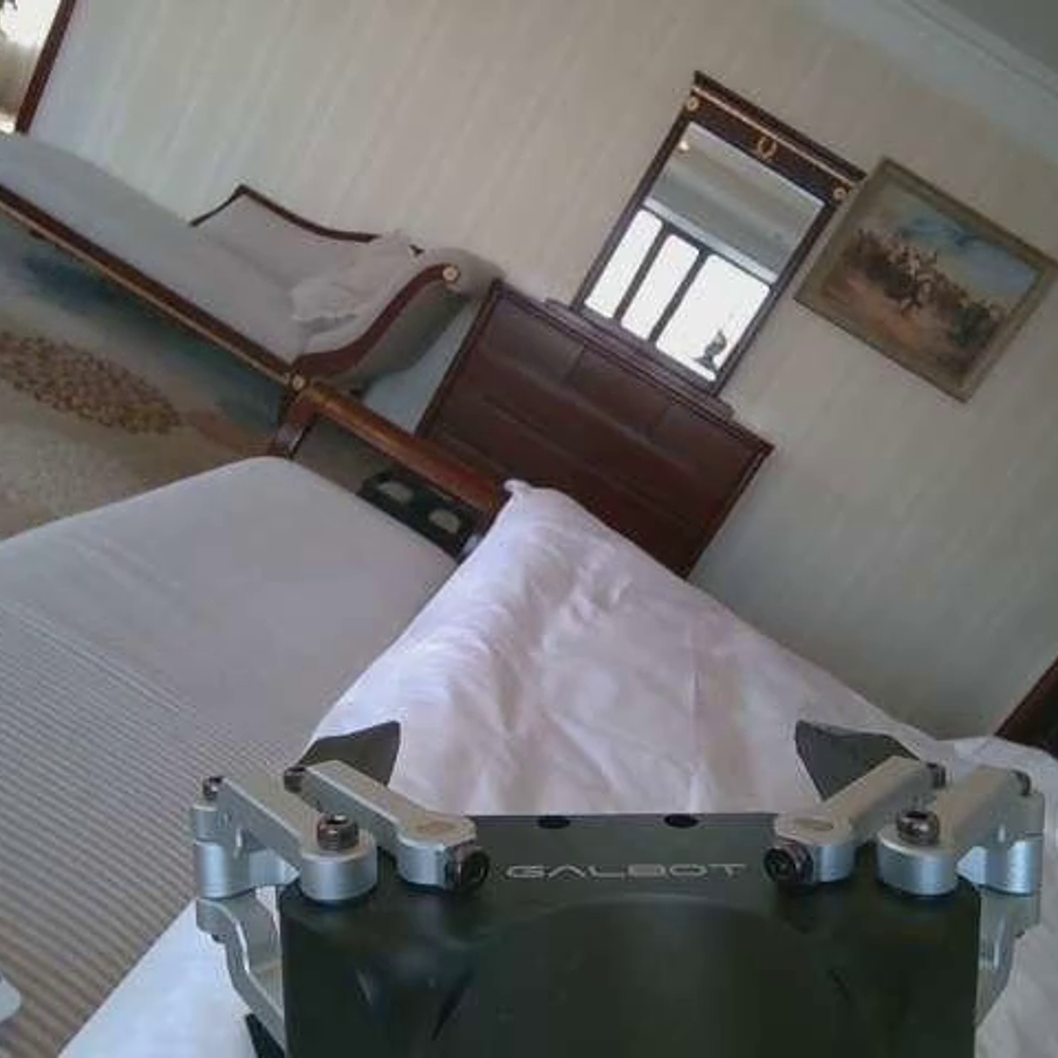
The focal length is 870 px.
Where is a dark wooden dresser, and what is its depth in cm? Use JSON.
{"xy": [541, 402], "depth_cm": 316.6}
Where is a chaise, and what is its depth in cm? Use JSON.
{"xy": [223, 274], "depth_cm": 310.6}
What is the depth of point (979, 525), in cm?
356.0
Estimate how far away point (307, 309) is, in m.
3.108
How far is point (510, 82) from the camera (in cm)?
338.3
